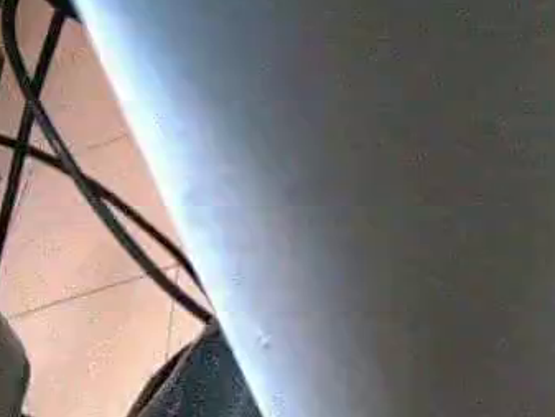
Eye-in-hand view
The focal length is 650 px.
Query: What depth would a depth sensor at the camera report for the spot at 247,168?
Options: 5 cm | 7 cm | 2 cm | 3 cm
Result: 5 cm
Query: What depth would a depth sensor at the camera report for the spot at 193,393?
Options: 15 cm | 7 cm
Result: 7 cm
Query: What depth would a depth sensor at the camera report for the spot at 223,188?
Options: 10 cm | 5 cm
Result: 5 cm
Query: What depth would a depth sensor at the camera report for the spot at 529,401?
Options: 4 cm | 6 cm | 3 cm | 2 cm
Result: 6 cm
Query: What depth would a depth sensor at the camera report for the spot at 499,361 in cm? No need to be exact.
Result: 5 cm
Query: What depth would a depth sensor at the camera report for the spot at 508,205?
Options: 4 cm | 3 cm | 13 cm | 8 cm
Result: 4 cm
Query: Depth estimate for the spot at 359,5, please.
Options: 4 cm | 2 cm | 17 cm | 8 cm
Result: 4 cm
Query: How far would I have to move to get from the spot at 499,361 to the spot at 193,393 in a straight line?
Options: 14 cm | 9 cm | 4 cm | 6 cm
Result: 4 cm
